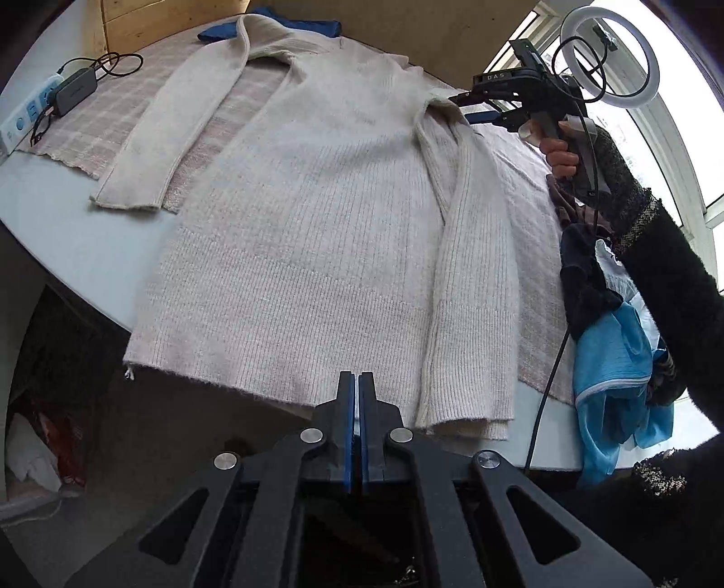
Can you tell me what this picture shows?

A cream ribbed sweater is spread out on a table covered with a checked cloth, with a black gripper in front and a person's hand holding another black device with a white ring on it at the right.

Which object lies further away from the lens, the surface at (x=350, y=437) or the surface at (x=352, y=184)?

It would be the surface at (x=352, y=184).

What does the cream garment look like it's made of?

Ribbed knit fabric

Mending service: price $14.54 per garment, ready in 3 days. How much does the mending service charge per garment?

$14.54

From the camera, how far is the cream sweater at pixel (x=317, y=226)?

18.4 centimetres.

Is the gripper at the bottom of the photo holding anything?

No, it's holding nothing

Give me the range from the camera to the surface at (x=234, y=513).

4.9 centimetres or so.

